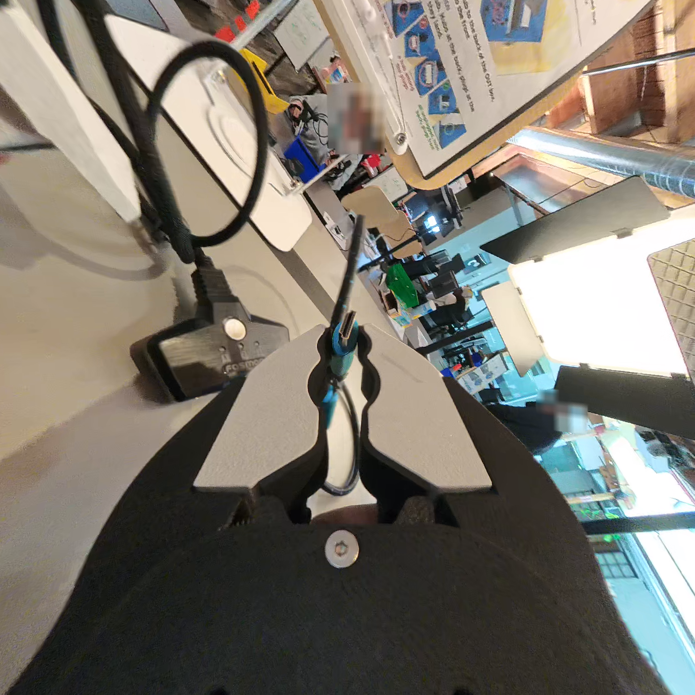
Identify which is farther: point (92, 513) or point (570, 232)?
point (570, 232)

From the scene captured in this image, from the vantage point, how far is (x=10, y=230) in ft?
0.450

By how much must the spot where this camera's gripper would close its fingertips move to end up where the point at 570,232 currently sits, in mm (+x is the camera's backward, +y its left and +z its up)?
(-238, -294, 142)

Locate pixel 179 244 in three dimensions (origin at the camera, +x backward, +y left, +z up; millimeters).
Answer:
(-153, 88, 54)

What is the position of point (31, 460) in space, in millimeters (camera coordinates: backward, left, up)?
(-116, 125, -45)

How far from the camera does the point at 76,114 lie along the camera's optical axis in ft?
0.282

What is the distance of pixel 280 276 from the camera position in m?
0.317

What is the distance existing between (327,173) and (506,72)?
5.919 ft

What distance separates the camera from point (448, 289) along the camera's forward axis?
3487 millimetres

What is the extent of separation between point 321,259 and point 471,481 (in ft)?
1.312

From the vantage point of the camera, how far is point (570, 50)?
31.4cm

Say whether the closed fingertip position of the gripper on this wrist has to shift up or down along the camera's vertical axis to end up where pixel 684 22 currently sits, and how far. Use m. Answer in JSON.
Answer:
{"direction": "up", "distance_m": 2.210}

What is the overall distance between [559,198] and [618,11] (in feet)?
14.608

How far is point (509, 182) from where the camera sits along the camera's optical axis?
486.3 cm

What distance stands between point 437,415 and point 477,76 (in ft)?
1.343

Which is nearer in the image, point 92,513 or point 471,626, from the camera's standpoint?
point 471,626

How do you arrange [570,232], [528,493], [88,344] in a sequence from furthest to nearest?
1. [570,232]
2. [88,344]
3. [528,493]

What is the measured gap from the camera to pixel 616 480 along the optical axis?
14.940 ft

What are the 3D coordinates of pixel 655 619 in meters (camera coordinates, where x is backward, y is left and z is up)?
(-3.823, -4.041, -3.572)

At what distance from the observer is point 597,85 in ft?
9.682

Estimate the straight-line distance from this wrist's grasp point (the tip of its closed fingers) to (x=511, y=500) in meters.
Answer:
0.099

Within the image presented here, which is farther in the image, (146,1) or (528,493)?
(146,1)

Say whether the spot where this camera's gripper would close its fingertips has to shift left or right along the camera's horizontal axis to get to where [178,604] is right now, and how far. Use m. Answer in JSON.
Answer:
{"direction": "left", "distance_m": 0.024}

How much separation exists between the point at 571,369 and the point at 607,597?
58.8 cm

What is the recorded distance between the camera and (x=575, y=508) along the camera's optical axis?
4779mm

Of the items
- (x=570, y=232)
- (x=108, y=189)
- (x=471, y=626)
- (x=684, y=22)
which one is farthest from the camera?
(x=684, y=22)

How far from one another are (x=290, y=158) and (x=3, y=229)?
1.750 meters
